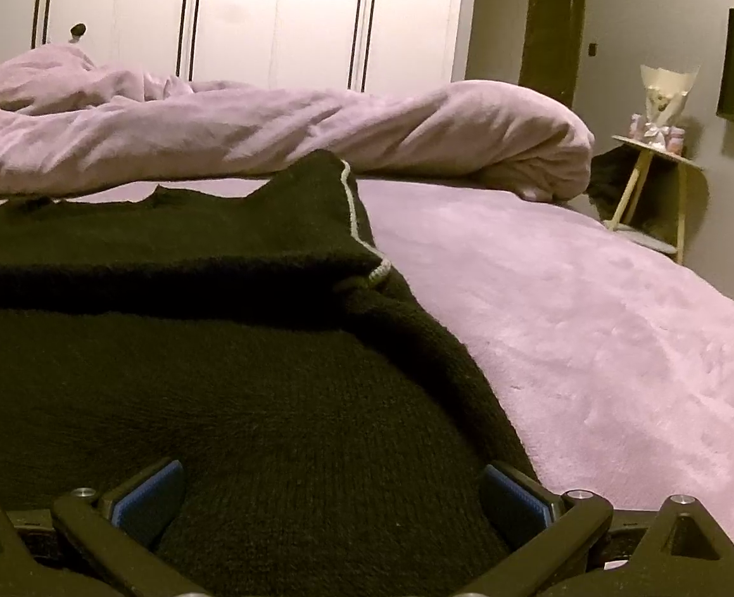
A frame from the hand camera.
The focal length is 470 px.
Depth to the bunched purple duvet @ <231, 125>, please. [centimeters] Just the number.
58.5
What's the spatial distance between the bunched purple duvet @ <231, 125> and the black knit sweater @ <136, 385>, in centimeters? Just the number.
51.3
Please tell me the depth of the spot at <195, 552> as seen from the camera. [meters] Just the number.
0.098
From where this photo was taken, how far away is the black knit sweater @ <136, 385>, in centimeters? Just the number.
15.6
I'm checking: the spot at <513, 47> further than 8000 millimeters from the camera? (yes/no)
no
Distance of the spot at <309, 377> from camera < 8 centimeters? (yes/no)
no
